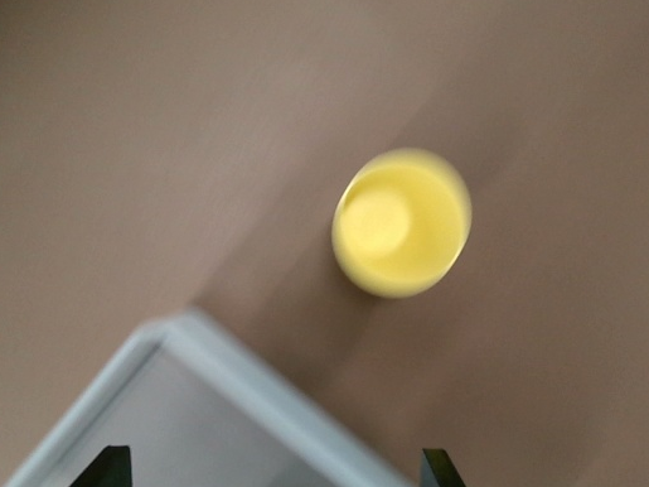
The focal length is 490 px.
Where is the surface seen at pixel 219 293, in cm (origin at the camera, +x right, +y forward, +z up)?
(-7.7, 35.7, -3.7)

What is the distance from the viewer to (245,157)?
0.352 metres

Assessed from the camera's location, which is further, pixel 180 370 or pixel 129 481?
pixel 180 370

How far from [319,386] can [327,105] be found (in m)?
0.208

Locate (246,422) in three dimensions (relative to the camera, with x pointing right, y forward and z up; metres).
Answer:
(-0.060, 0.365, -0.137)

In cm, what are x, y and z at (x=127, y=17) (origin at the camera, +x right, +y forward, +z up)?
(-13.5, 33.9, 15.5)

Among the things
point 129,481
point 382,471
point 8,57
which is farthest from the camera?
point 382,471

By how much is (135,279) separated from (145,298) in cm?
1.6

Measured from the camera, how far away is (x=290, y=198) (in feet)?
1.172

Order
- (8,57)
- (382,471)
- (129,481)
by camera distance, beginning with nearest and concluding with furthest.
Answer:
(129,481)
(8,57)
(382,471)

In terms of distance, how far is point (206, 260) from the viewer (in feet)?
1.162

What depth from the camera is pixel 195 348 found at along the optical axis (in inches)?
11.15

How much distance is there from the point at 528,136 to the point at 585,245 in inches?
3.73

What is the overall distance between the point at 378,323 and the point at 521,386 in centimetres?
12.7

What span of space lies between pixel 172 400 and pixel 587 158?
362 millimetres

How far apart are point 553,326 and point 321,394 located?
189 millimetres

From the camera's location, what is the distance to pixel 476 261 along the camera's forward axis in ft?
1.226

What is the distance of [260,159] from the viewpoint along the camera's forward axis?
0.353 meters

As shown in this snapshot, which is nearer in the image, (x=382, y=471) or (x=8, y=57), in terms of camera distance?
(x=8, y=57)

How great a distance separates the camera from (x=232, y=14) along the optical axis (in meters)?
0.345

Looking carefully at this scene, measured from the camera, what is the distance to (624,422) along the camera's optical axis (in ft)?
1.293

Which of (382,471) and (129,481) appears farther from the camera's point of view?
(382,471)

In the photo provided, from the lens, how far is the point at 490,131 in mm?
368
